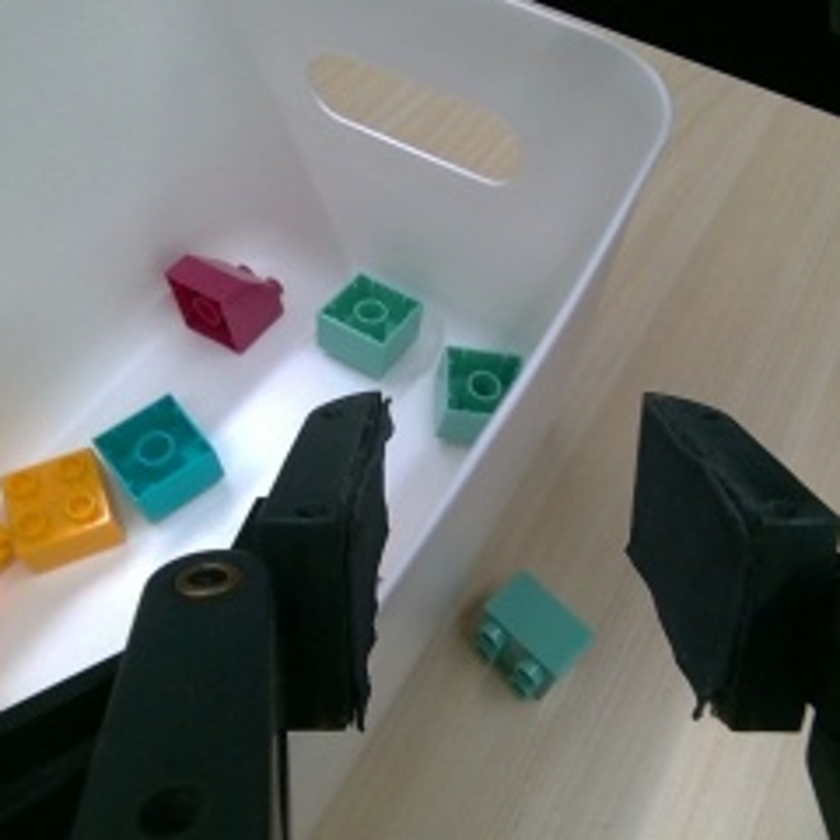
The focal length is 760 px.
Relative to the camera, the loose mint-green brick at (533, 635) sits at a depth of 24 cm.
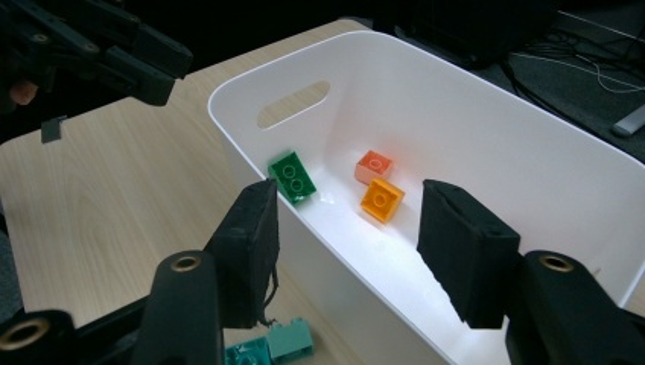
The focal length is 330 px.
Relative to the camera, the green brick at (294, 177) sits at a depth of 34 cm.
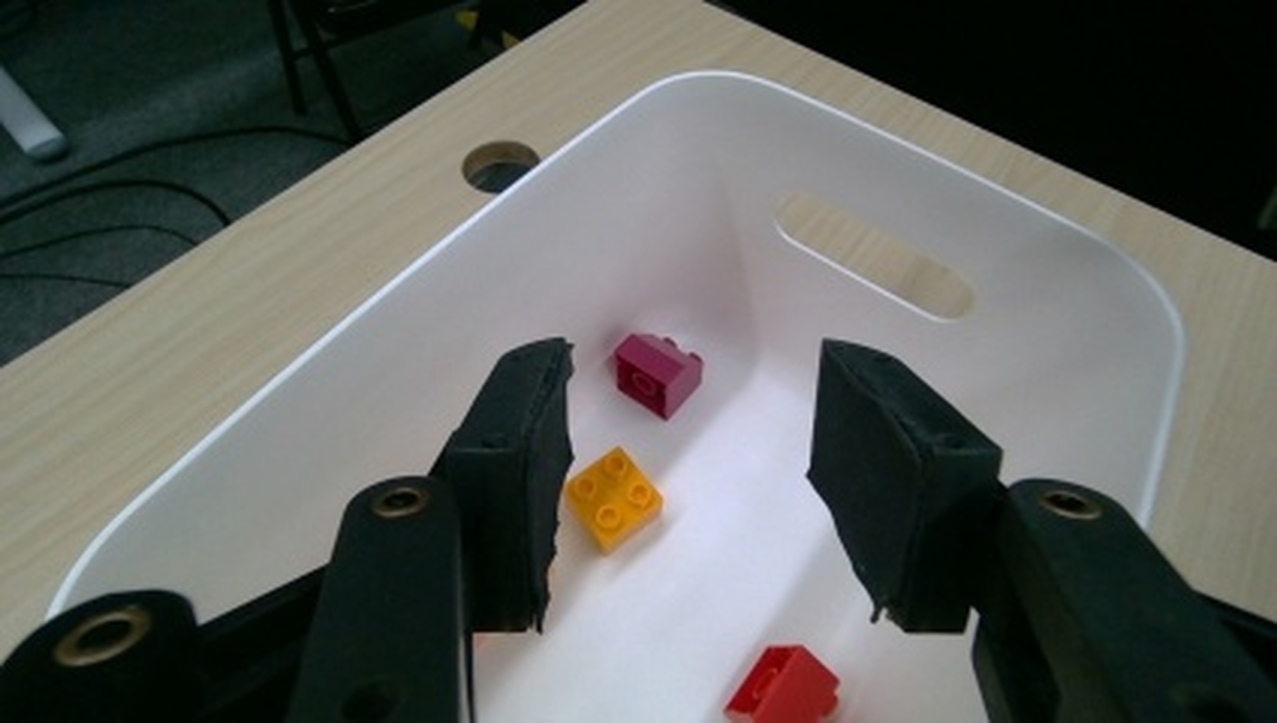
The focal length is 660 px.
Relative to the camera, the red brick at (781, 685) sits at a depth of 23 cm.
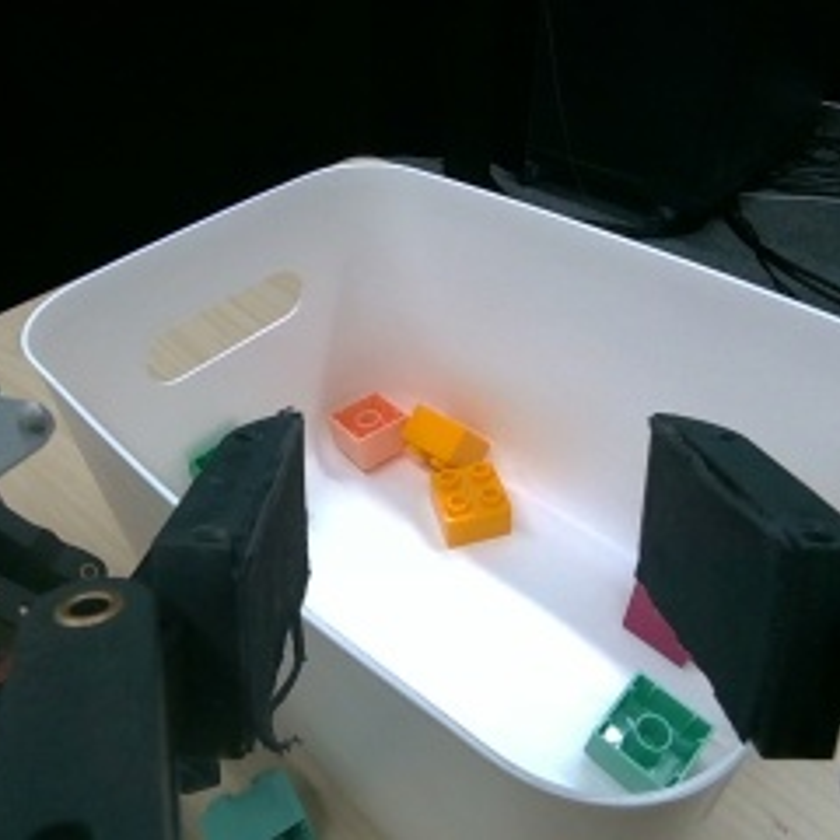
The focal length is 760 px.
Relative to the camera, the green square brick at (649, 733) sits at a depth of 27 cm.
